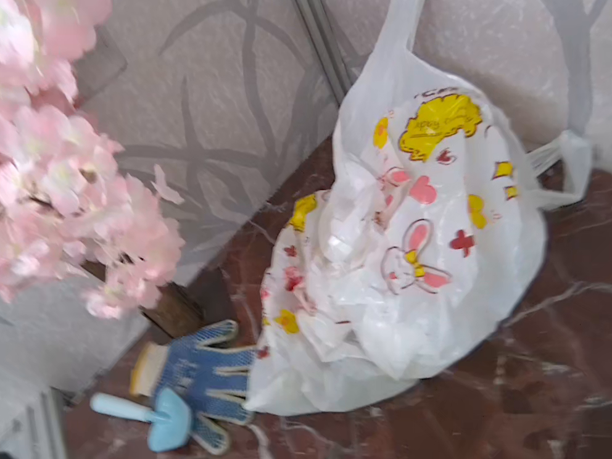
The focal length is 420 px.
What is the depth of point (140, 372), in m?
0.617
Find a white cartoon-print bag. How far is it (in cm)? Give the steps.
Position in the image: (409, 254)
Edge pixels: (335, 167), (540, 262)
Size in the image = sqrt((540 - 335)**2 + (262 - 167)**2) = 226 px
True size ~ 21.9 cm
Depth = focal length * true size / size in the image = 420 * 21.9 / 226 = 40.7 cm
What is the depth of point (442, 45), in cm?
56.2
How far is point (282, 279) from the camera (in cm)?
49.5
